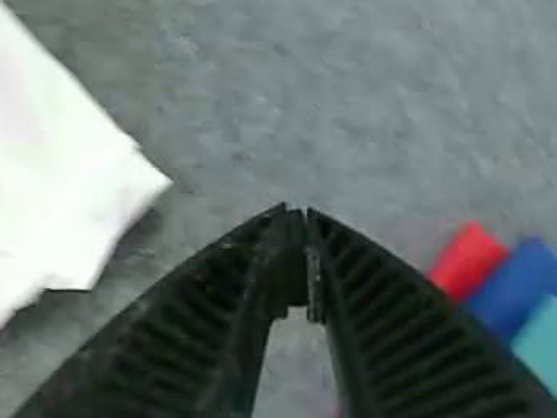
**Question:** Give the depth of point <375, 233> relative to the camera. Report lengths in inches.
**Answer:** 12.5in

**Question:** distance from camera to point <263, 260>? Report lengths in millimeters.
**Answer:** 120mm

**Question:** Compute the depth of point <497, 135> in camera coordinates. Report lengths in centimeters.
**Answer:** 33.4cm

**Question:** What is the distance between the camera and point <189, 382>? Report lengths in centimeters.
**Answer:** 9.5cm

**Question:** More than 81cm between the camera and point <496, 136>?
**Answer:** no

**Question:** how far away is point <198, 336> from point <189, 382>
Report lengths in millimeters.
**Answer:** 9mm

